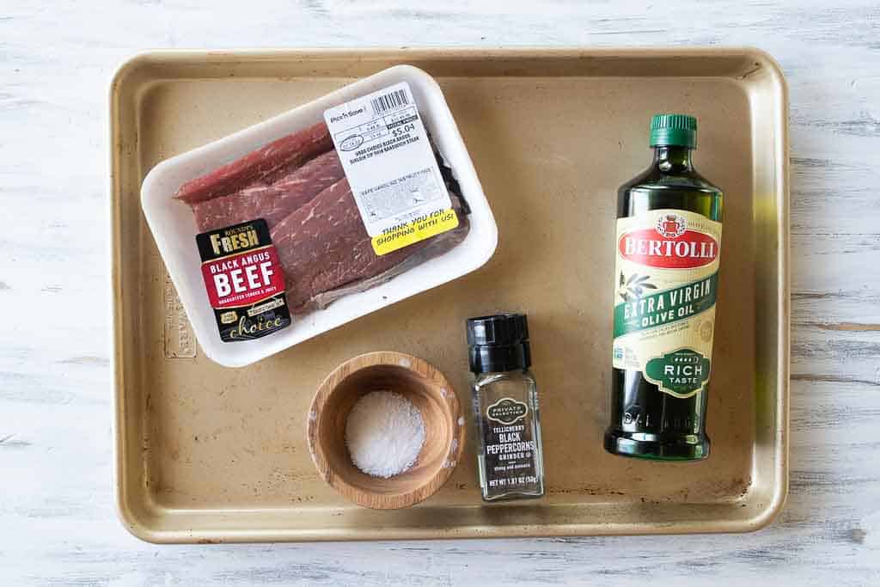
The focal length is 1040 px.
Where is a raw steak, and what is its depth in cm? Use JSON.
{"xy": [343, 249], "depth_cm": 69.2}
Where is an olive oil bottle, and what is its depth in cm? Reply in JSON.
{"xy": [665, 302], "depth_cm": 66.4}
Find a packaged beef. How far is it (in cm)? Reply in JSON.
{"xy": [318, 216], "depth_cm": 69.1}
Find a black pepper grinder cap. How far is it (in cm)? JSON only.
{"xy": [498, 343], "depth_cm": 66.6}
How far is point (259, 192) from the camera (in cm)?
69.5
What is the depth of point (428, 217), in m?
0.690
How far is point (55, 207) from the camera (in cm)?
71.7
